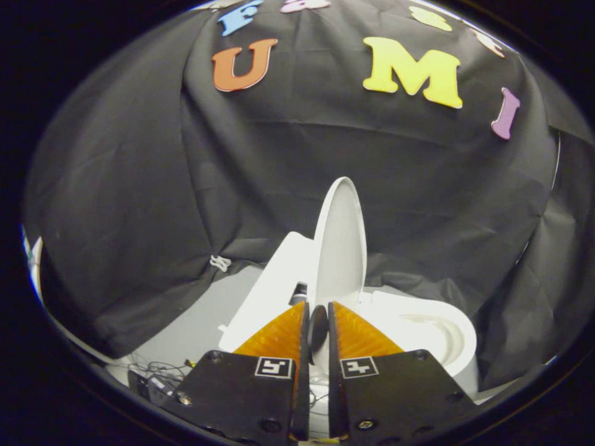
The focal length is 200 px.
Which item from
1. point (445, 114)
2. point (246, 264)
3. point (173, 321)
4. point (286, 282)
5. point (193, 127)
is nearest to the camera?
point (286, 282)

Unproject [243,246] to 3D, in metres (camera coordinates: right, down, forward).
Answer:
(-0.337, 0.162, 1.195)

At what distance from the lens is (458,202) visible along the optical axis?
0.72m

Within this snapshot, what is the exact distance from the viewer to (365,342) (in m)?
0.09

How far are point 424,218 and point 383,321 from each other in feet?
2.15

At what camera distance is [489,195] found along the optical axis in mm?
605

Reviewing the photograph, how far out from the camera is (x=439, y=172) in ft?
2.22

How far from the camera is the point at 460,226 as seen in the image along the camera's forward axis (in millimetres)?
779

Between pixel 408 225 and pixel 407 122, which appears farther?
pixel 408 225

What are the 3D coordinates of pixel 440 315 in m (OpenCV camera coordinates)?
(0.432, 0.333, 0.429)

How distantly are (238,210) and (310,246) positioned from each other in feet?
2.54

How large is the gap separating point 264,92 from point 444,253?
4.351ft

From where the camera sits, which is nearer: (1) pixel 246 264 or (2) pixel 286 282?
(2) pixel 286 282

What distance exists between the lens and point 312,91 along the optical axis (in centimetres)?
64.0

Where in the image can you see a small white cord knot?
[220, 262]

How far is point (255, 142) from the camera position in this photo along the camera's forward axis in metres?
0.87

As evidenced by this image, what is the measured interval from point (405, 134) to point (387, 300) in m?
0.70

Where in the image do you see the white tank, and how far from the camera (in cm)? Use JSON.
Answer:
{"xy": [275, 282], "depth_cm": 38.1}

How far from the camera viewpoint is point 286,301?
0.34m
